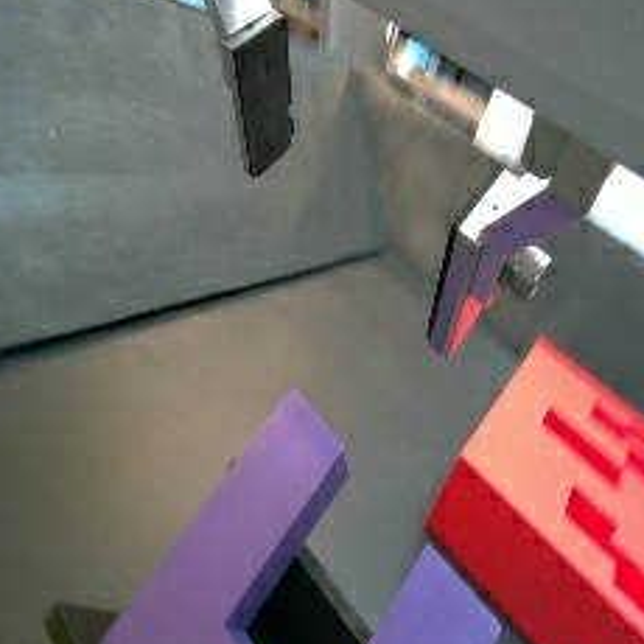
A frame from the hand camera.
In terms of distance to the camera, between the spot at pixel 301,119 and the spot at pixel 569,497 the larger belongs to the spot at pixel 301,119.
Of the two, the spot at pixel 499,449 and the spot at pixel 578,309, the one nearest the camera is the spot at pixel 499,449.
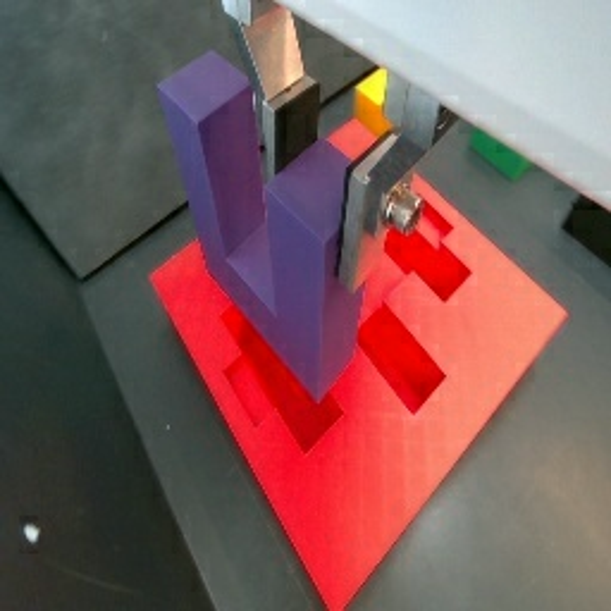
In terms of distance to the camera, between the spot at pixel 94,75 and the spot at pixel 287,569 the larger belongs to the spot at pixel 94,75.
Of the two, the spot at pixel 285,187 and the spot at pixel 332,571, the one nearest the camera is the spot at pixel 285,187.
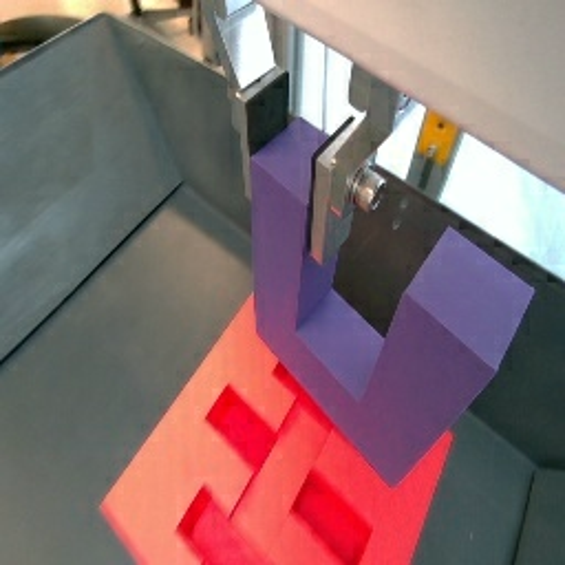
In terms of distance to the camera, between the spot at pixel 219,87 and the spot at pixel 345,535 the larger belongs to the spot at pixel 219,87.
Of the two, the spot at pixel 164,332 and the spot at pixel 393,526, the one nearest the camera is the spot at pixel 393,526.
